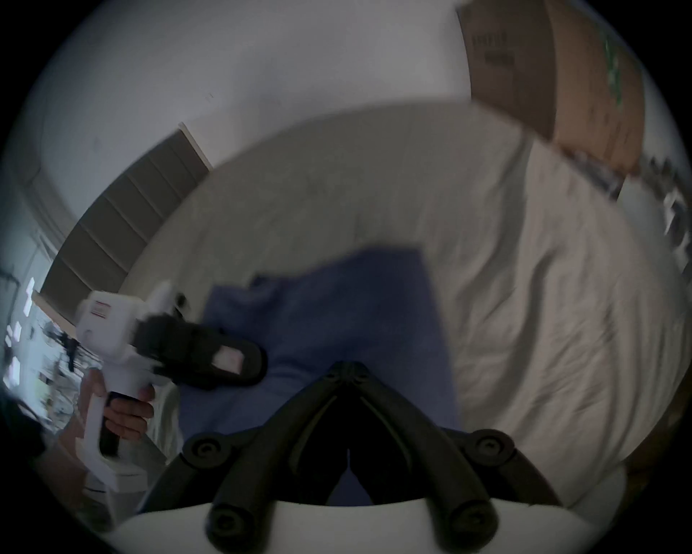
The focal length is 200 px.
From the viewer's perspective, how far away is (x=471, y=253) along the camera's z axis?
18.5cm

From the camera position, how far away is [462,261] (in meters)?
0.183

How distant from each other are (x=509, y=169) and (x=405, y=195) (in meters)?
0.219

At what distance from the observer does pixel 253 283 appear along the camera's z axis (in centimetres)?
23.8

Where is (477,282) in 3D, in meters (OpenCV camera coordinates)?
(0.123, 0.004, 0.167)

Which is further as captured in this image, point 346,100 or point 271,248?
point 346,100

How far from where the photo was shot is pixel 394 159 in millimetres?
339

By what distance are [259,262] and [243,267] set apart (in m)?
0.028

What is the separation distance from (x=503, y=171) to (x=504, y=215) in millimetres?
137

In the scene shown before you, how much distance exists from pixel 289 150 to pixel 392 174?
0.445 m

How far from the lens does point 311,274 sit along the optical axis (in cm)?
21.3

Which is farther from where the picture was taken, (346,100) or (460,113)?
(346,100)

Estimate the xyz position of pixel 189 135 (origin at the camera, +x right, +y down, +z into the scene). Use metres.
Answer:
(-0.931, -0.842, 0.784)

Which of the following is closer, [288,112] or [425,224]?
[425,224]

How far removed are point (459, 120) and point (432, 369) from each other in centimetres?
70.2

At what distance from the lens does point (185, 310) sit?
249mm

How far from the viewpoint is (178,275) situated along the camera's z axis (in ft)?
1.038

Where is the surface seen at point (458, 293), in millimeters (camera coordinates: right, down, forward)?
(102, 15, 166)

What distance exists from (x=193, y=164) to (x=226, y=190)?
71.8 cm

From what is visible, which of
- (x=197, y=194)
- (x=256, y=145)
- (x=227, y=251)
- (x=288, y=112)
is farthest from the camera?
(x=256, y=145)

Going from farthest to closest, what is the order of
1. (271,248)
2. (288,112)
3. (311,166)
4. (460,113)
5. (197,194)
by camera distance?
(288,112)
(197,194)
(460,113)
(311,166)
(271,248)

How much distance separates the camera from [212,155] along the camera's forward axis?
93.4cm

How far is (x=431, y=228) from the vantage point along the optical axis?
217 mm
